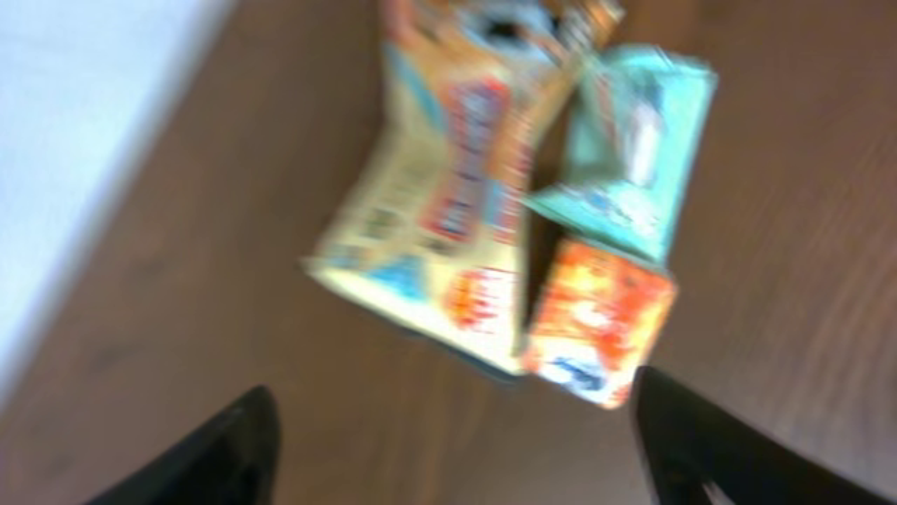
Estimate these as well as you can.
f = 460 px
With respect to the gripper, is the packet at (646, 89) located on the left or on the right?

right

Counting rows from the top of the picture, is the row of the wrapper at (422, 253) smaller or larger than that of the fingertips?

smaller

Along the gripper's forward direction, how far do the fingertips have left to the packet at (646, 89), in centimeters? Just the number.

17.8

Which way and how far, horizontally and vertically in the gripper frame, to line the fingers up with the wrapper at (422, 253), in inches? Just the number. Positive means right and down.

-0.5, 1.3

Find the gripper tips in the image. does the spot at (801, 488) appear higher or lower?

lower

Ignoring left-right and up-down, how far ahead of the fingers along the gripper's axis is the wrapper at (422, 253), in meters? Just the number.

0.150

